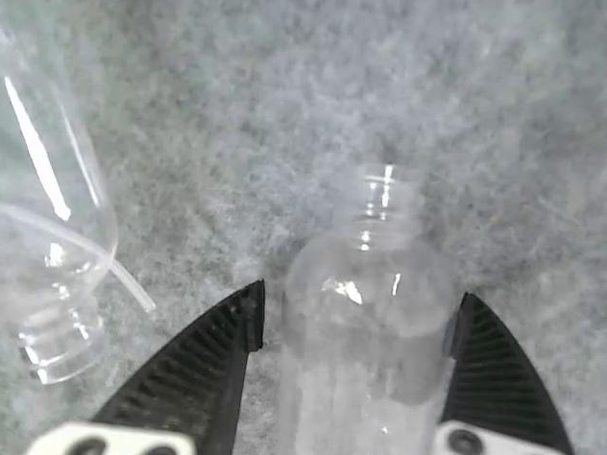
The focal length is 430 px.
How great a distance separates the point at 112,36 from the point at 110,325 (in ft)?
0.280

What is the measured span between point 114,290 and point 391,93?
0.328 ft

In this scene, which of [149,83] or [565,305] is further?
[565,305]

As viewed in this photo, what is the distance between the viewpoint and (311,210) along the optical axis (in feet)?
0.412

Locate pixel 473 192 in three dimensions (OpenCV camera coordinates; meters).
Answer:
(0.048, -0.010, 0.123)

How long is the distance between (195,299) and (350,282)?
0.049 metres

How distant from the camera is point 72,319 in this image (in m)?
0.138

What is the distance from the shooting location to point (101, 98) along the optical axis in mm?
115

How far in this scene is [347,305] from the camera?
0.126 meters

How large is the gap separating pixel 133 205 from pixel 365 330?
7.7 centimetres

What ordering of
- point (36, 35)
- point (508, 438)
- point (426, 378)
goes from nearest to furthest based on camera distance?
point (508, 438), point (36, 35), point (426, 378)

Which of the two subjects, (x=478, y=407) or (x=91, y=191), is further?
(x=91, y=191)

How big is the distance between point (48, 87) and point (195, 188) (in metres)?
0.045

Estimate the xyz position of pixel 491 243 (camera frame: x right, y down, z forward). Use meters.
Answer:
(0.056, 0.005, 0.128)

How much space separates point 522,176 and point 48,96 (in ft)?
0.425

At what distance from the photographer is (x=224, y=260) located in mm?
131

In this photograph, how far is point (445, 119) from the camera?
4.58 inches

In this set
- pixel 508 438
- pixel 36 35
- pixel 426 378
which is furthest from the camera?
pixel 426 378

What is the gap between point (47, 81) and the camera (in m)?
0.114

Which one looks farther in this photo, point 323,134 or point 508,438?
point 323,134

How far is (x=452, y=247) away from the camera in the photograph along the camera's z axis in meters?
0.129

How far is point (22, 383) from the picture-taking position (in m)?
0.147

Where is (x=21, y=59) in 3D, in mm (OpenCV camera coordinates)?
(-72, -43, 112)
